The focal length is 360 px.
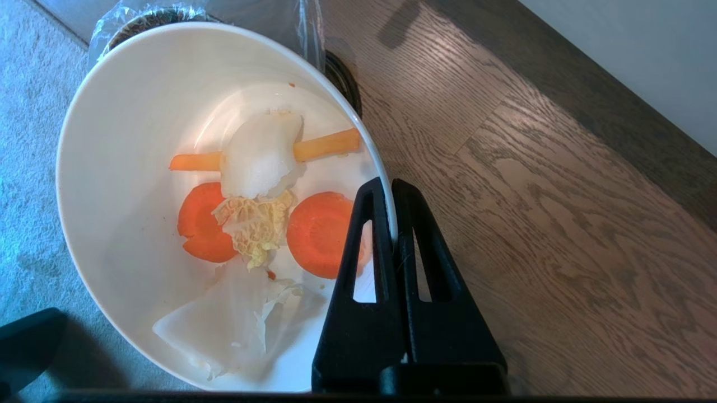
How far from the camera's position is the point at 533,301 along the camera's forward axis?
624 mm

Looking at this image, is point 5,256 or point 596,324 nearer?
point 596,324

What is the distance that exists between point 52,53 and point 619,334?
1.173 m

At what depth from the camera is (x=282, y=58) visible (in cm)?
10.5

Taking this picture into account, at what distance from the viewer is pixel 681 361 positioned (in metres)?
0.597

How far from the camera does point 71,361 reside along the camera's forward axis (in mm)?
900

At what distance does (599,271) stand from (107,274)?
672 mm

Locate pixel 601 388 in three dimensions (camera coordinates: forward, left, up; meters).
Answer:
(0.620, -0.416, -0.318)

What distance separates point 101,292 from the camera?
5.11 inches

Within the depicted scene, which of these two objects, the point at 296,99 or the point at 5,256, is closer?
the point at 296,99

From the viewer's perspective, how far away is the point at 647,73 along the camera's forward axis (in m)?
0.367

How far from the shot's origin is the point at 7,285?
885 mm

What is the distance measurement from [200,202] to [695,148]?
2.196 ft

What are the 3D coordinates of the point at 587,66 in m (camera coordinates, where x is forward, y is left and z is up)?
(0.522, -0.329, 0.201)

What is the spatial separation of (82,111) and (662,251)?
727 millimetres

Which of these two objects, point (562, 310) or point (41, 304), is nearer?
point (562, 310)

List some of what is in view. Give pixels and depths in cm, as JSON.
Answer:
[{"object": "scraps", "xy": [257, 185], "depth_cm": 13.5}, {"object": "dish", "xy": [124, 167], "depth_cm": 13.5}]

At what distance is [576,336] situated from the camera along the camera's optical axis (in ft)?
2.046
